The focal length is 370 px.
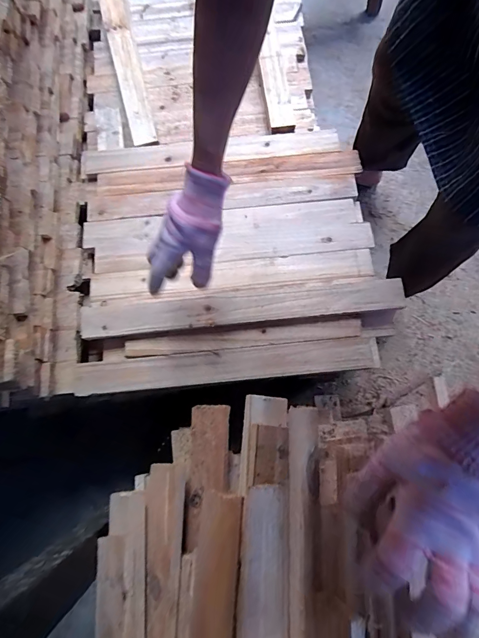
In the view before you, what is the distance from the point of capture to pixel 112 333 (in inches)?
24.09

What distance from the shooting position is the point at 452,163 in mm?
527

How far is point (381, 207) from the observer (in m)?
1.020

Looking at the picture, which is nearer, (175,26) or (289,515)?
(289,515)

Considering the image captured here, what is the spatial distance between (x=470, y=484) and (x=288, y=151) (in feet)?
2.050

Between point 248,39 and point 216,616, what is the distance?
60.1cm

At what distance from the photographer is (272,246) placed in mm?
654

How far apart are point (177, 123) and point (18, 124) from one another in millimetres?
316

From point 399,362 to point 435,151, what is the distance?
531 mm

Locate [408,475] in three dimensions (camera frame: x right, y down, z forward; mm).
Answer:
(128, 118, 282)

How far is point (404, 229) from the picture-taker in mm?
1004

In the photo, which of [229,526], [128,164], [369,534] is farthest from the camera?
[128,164]

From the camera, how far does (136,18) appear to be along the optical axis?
0.845 m

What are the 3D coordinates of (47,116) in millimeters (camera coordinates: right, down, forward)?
(-348, -369, 657)

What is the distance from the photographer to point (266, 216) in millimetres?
671

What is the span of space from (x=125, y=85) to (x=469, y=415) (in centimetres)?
87.5

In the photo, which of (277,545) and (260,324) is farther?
(260,324)

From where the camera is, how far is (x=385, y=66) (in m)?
0.582

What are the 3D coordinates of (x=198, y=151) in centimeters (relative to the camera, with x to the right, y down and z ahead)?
(-4.9, -20.2, 43.3)

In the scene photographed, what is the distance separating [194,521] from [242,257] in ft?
1.343

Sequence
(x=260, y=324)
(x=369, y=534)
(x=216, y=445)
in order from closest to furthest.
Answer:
(x=369, y=534) < (x=216, y=445) < (x=260, y=324)

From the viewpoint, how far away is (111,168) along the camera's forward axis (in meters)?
0.706

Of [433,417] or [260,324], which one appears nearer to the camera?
[433,417]
